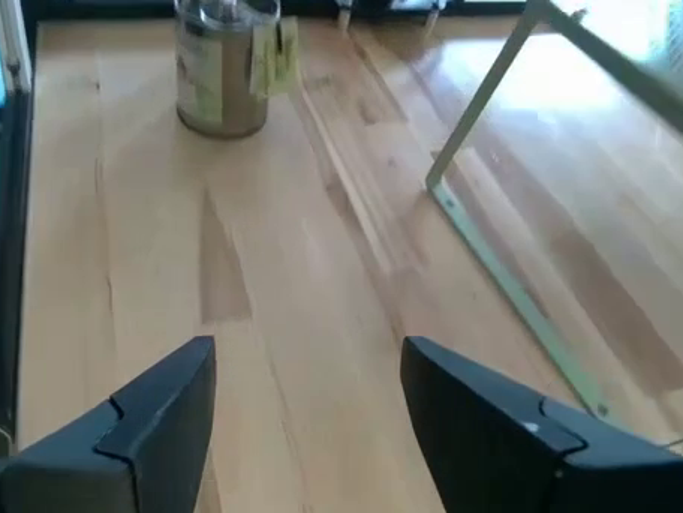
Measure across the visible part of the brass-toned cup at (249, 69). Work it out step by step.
Actual size ~ 8.9 cm
Opposite edges: (177, 69), (297, 69)
Size in the image = 297 - 177 = 120 px
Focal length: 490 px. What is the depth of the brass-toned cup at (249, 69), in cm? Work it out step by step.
Depth = focal length * actual size / size in the image = 490 * 8.9 / 120 = 36.3 cm
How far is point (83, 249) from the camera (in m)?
0.32
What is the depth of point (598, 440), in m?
0.06
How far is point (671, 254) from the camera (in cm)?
37.5
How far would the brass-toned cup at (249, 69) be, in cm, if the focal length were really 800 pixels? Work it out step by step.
Depth = focal length * actual size / size in the image = 800 * 8.9 / 120 = 59.3 cm
